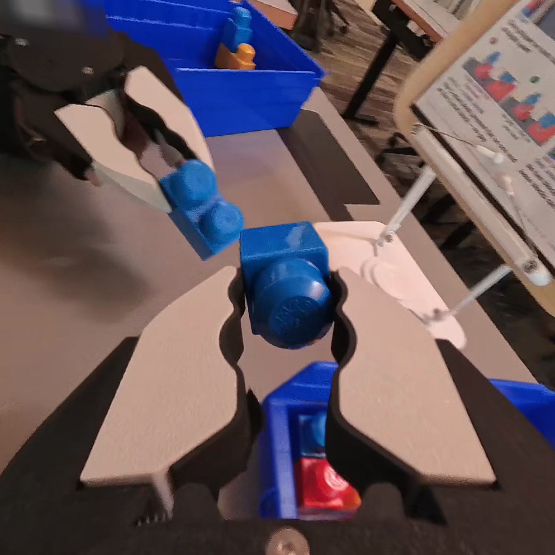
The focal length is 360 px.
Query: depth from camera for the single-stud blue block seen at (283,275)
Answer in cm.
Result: 11.6 cm
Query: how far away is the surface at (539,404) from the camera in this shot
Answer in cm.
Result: 34.8 cm
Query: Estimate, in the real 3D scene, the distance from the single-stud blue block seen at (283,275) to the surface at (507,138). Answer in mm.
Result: 347 mm
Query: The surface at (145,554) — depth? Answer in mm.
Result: 48 mm
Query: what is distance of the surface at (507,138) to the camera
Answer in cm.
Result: 35.1 cm
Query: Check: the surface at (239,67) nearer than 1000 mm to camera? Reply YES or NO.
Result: YES
